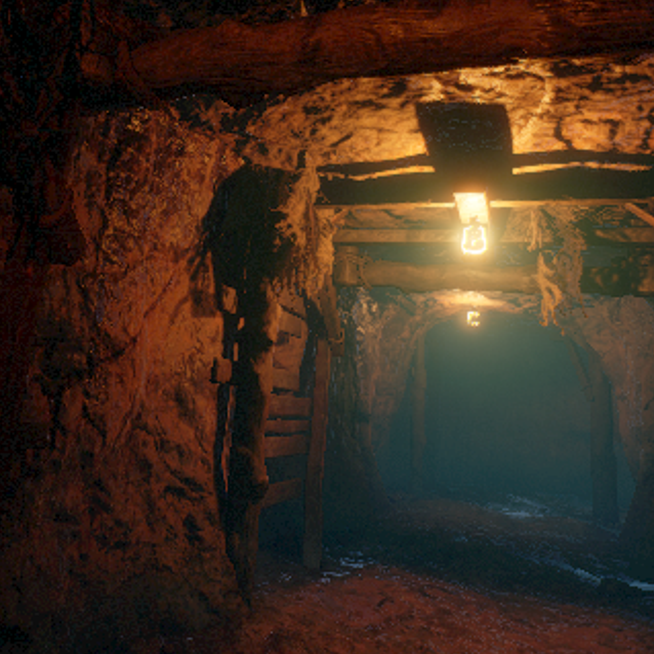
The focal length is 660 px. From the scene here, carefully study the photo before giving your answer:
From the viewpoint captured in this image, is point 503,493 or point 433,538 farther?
point 503,493

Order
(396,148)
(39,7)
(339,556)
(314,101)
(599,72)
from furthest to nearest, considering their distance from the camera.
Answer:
(339,556)
(396,148)
(314,101)
(599,72)
(39,7)

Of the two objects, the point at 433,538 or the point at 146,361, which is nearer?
the point at 146,361

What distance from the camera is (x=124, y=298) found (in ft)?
16.8

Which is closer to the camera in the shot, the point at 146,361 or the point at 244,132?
the point at 146,361

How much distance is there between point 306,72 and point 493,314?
611 inches

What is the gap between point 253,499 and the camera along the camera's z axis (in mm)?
6599

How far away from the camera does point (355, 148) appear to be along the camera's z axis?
647 centimetres

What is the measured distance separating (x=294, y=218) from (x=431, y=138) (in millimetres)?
1549

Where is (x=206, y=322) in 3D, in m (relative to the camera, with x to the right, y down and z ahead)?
(-1.23, -0.06, 6.52)

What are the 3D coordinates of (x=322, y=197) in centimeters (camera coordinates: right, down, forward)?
(-7, -143, 711)

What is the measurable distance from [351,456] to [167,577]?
6688 millimetres

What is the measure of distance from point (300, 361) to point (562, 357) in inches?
570

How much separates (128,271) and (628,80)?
394 cm

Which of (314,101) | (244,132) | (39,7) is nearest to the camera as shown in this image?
(39,7)

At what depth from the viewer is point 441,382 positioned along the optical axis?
22940 millimetres

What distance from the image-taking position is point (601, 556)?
479 inches

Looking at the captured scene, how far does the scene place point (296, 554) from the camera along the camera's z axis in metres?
9.73

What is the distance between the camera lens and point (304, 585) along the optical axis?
316 inches

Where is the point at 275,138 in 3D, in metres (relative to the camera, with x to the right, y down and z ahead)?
(-0.50, -1.83, 6.12)

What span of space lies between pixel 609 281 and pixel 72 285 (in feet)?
22.0

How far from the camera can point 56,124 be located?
339 centimetres

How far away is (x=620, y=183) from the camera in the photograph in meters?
6.41
